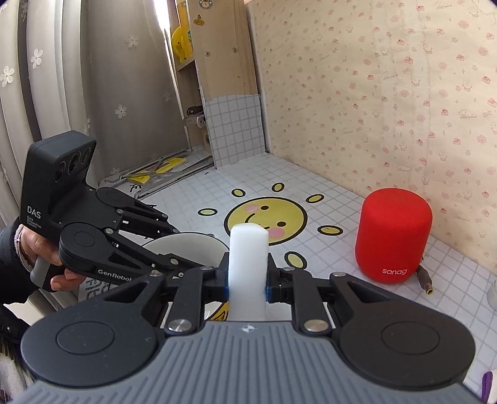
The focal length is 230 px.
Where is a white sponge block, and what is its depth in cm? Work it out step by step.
Pixel: (249, 240)
Edge pixels: (228, 271), (266, 273)
Apparent size = sqrt((266 - 228)^2 + (273 - 271)^2) = 38 px
True size ≈ 1.7 cm
Distance from the camera = focal length * true size / apparent size = 230 * 1.7 / 38 = 10.3 cm
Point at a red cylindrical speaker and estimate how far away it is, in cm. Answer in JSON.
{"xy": [396, 216], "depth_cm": 17.7}
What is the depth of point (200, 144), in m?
0.690
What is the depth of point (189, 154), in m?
0.643
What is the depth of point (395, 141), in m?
0.256
